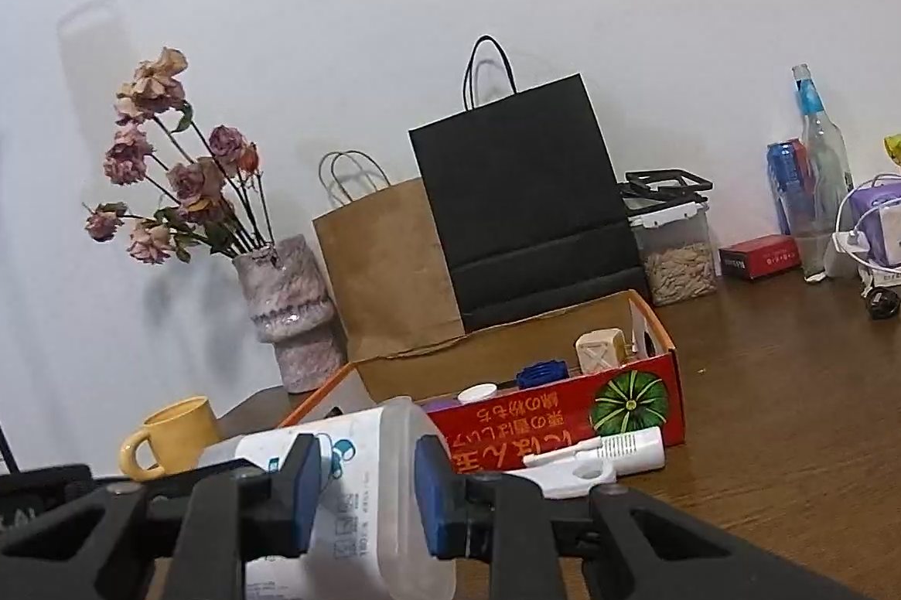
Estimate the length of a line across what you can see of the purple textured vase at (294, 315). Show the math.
Physical size ≈ 12.9 cm
Opposite edges: (256, 330), (332, 301)
Size in the image = √((332 − 256)² + (330 − 301)²) = 81 px
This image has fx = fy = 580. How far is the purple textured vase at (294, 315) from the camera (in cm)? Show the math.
Depth = focal length × physical size ÷ size in the image = 580 × 12.9 ÷ 81 = 92.4 cm
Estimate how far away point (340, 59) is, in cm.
87.4
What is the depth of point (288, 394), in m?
0.947
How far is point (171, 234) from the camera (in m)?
0.866
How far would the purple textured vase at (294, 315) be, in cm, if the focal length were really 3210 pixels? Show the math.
Depth = focal length × physical size ÷ size in the image = 3210 × 12.9 ÷ 81 = 511.2 cm
